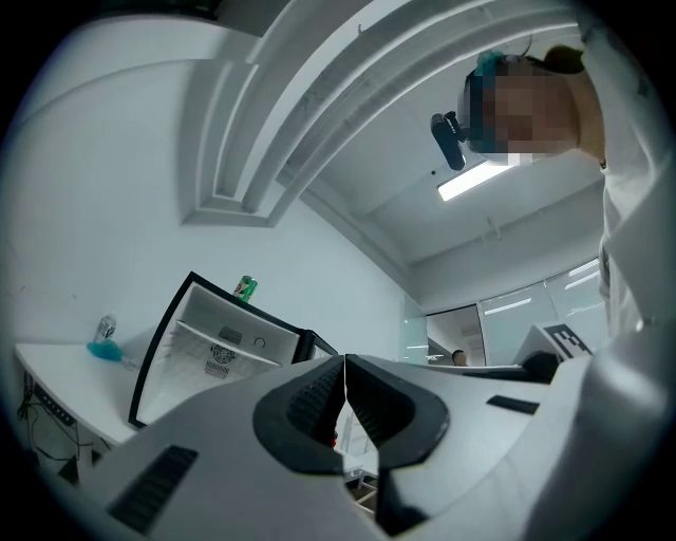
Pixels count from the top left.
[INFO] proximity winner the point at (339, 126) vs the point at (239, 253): The point at (339, 126).
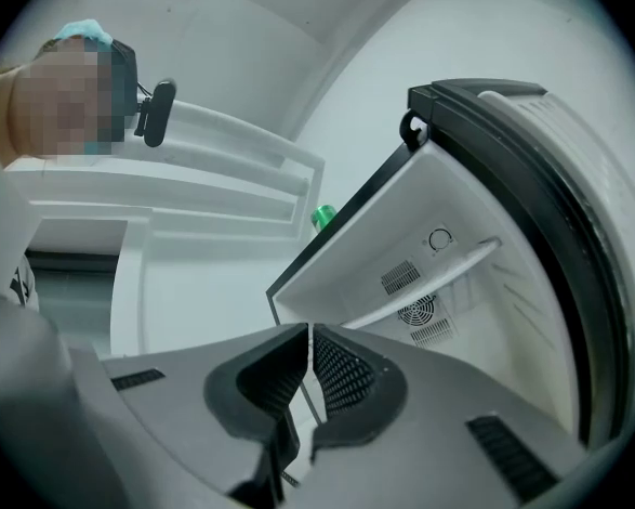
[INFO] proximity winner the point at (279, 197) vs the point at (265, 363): The point at (265, 363).
